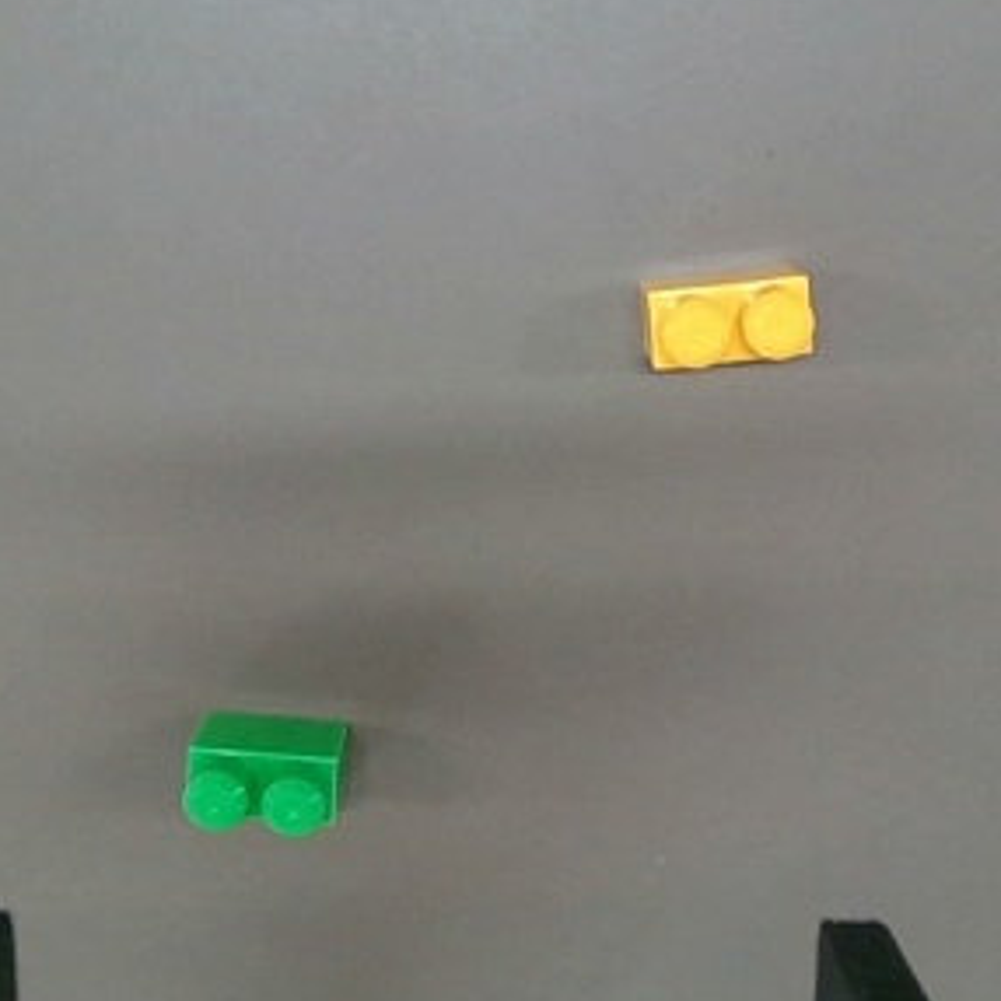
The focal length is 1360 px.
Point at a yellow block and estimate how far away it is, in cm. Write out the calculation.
Location: (733, 323)
Endpoints: (647, 330), (814, 316)
Size in pixels = √((814 − 647)² + (330 − 316)²) = 168 px
Real size ≈ 6.4 cm
Depth = focal length × real size ÷ size in pixels = 1360 × 6.4 ÷ 168 = 51.8 cm
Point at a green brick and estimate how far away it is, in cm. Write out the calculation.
Location: (267, 768)
Endpoints: (188, 767), (345, 781)
Size in pixels = √((345 − 188)² + (781 − 767)²) = 158 px
Real size ≈ 6.6 cm
Depth = focal length × real size ÷ size in pixels = 1360 × 6.6 ÷ 158 = 56.8 cm
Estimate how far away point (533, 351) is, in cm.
56.5
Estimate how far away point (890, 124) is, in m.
0.546
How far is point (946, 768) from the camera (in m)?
0.610
